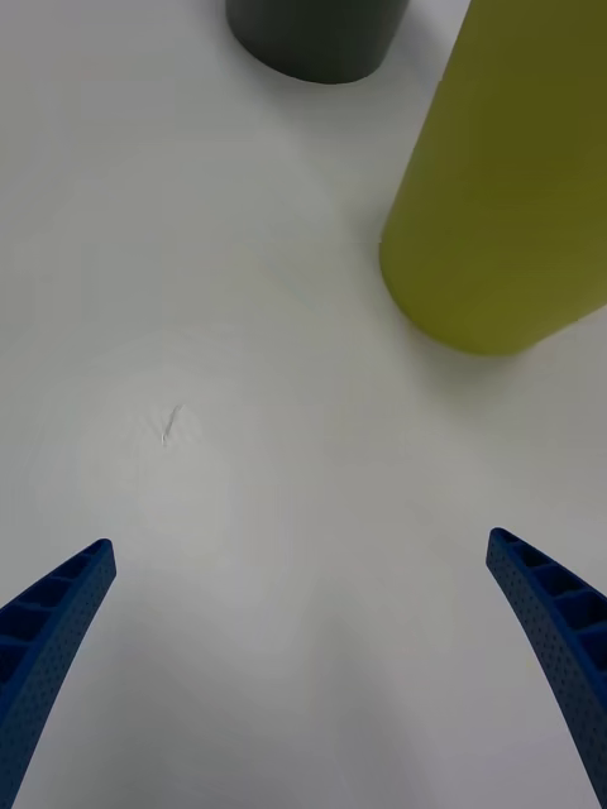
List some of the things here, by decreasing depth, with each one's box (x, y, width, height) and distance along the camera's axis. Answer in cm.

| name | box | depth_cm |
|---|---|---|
| dark gray cup | [226, 0, 181, 83] | 40.4 |
| yellow-green cup | [381, 0, 226, 354] | 26.8 |

